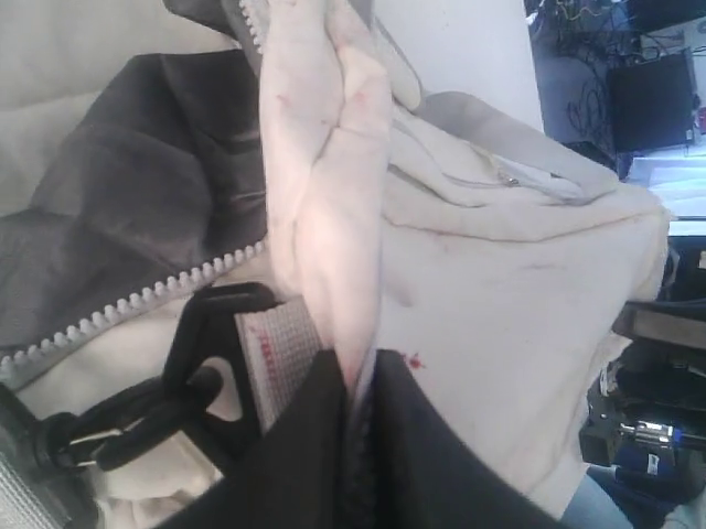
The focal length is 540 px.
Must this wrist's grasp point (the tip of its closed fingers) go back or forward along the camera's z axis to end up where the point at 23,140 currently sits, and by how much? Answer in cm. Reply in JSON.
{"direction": "forward", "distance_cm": 11.7}

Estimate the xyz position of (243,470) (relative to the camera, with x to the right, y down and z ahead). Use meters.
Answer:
(-0.014, 0.030, 0.072)

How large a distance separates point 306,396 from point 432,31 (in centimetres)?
43.6

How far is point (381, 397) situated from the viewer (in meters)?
0.095

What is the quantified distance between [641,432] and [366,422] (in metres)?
0.825

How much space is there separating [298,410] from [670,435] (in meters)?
0.829

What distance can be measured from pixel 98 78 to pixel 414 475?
255 millimetres

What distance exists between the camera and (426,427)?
8.5 centimetres

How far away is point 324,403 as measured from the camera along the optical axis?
0.295 feet

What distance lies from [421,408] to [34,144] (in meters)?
0.222

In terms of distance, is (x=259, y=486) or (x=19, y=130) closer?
(x=259, y=486)

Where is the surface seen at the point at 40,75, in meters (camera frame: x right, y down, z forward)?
(-0.139, -0.074, 0.245)

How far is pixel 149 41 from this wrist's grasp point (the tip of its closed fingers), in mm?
236

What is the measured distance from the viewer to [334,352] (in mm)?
112

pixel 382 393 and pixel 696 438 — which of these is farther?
pixel 696 438

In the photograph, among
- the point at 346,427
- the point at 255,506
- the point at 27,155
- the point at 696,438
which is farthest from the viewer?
the point at 696,438

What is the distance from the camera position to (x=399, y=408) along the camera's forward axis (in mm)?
90

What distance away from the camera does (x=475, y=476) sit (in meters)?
0.072

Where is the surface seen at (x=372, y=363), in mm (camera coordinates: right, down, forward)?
(4, 24, 106)

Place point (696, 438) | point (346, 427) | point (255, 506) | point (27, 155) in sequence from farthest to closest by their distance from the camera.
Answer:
point (696, 438) > point (27, 155) > point (346, 427) > point (255, 506)

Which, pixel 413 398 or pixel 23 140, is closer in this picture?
pixel 413 398

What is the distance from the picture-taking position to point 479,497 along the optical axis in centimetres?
6.7

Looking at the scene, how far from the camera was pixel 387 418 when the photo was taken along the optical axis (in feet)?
0.290

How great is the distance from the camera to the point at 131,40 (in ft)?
0.906

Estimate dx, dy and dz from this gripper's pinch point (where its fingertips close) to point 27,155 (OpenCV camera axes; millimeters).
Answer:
(-141, -68, 117)

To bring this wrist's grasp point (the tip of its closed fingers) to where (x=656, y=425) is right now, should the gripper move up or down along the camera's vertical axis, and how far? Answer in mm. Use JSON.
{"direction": "down", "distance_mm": 226}
